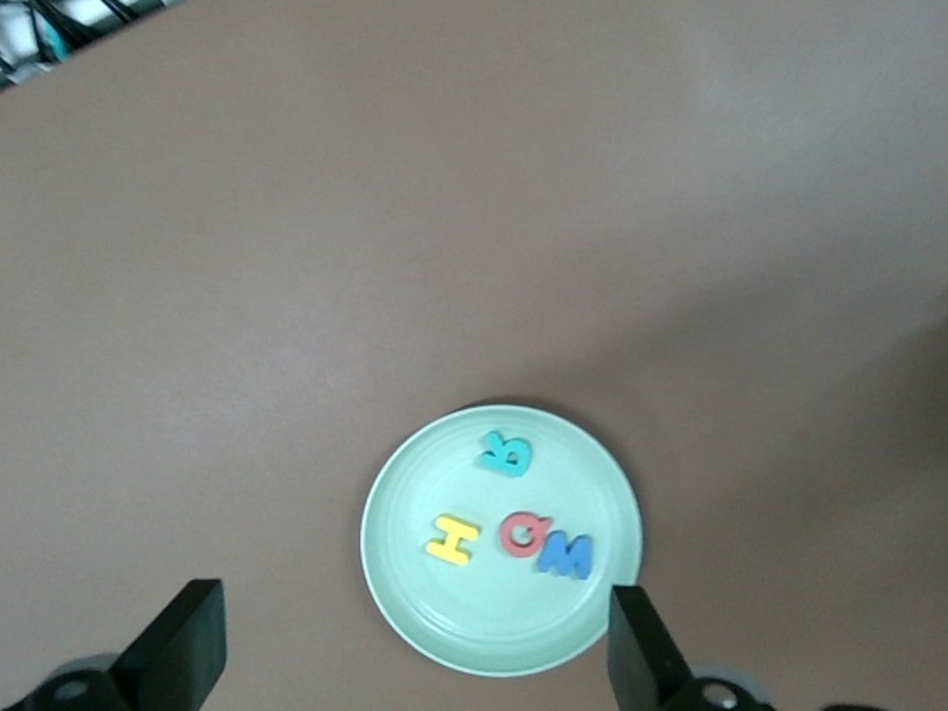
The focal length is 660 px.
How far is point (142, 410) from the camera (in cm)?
48.9
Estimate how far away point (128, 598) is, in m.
0.50
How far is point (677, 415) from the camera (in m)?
0.48
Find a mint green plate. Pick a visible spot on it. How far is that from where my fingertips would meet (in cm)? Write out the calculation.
Where the fingertips would meet: pixel (419, 618), depth ≈ 16.4 cm
Mint green plate: pixel (494, 615), depth ≈ 49.1 cm
Forward = object depth − fingertip depth = 49.1 − 16.4 = 32.7 cm
Right of the fingertips ≈ 3.6 cm
Down from the fingertips ≈ 12.2 cm
Total distance = √(forward² + right² + down²) = √(32.7² + 3.6² + 12.2²) = 35.1 cm
